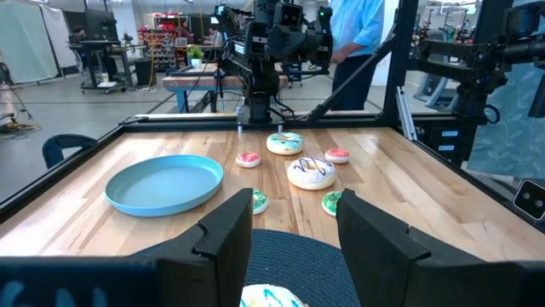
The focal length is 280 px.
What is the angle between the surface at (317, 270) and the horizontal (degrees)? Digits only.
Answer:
2
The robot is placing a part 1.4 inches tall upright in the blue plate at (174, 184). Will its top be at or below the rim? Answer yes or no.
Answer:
no
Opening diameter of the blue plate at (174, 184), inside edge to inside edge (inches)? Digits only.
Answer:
6.9
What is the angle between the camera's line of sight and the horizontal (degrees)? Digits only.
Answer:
24
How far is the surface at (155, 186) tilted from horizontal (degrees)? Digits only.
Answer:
1
